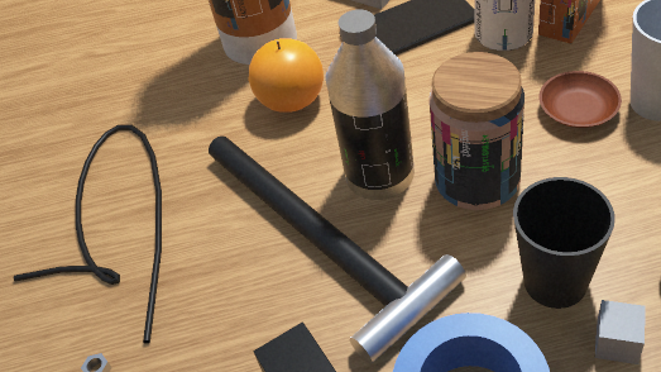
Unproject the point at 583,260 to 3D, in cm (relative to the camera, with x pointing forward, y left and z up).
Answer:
(57.5, -18.9, -5.5)

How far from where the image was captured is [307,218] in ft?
2.345

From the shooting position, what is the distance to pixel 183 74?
914 mm

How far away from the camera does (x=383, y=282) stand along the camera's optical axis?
2.156ft

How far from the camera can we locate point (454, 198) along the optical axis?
0.716 metres

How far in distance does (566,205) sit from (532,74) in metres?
0.244

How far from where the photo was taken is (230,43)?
2.936ft

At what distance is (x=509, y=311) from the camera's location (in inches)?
25.56

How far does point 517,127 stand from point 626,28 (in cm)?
29.6

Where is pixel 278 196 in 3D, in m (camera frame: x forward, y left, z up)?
(0.737, 0.048, -0.010)

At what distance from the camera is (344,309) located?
0.676 metres

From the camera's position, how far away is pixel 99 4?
1030 mm
